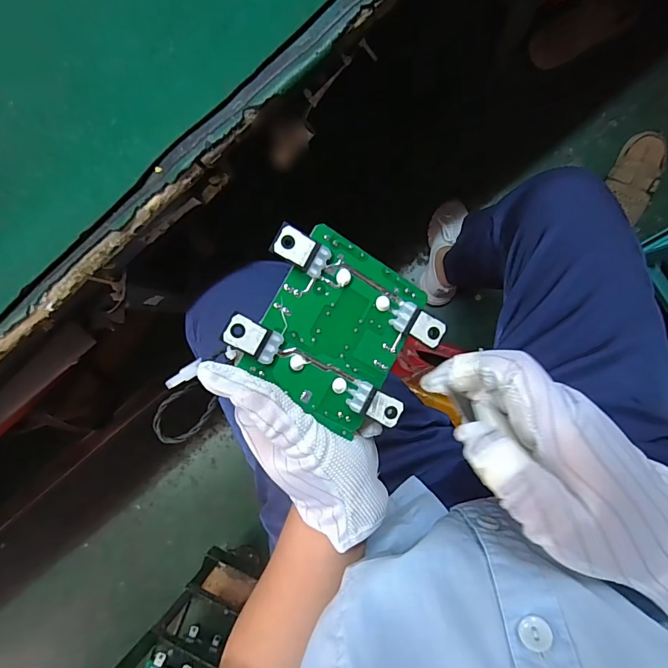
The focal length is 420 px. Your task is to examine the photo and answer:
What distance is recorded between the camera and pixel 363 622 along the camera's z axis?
0.625ft

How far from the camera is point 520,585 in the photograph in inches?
7.41

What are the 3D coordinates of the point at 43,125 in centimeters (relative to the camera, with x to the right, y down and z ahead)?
(-22.9, -16.4, 33.2)

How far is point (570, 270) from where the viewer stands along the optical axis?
441 mm

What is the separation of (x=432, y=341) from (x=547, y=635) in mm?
133

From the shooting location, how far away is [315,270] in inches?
8.12

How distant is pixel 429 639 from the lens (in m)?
0.184

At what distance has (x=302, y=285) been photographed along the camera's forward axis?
211 millimetres

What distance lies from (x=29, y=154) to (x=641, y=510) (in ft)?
1.507

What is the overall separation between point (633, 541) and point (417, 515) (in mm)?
173

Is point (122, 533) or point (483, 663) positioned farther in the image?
point (122, 533)

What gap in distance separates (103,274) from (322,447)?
281 mm

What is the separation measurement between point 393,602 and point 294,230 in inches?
7.09

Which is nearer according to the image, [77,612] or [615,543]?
[615,543]

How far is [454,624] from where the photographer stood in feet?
0.610

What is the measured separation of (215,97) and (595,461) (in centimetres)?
32.7

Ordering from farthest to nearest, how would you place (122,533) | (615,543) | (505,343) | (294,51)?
(122,533)
(505,343)
(294,51)
(615,543)

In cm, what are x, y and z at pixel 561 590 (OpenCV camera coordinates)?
(10.0, 11.3, 18.5)

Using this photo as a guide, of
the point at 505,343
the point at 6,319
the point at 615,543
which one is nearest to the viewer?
the point at 615,543

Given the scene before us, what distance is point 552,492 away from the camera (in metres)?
0.175

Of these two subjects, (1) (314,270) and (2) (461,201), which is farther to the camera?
(2) (461,201)

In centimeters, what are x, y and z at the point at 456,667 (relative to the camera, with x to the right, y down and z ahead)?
(5.1, 14.0, 17.7)

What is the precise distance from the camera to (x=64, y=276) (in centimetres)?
33.4
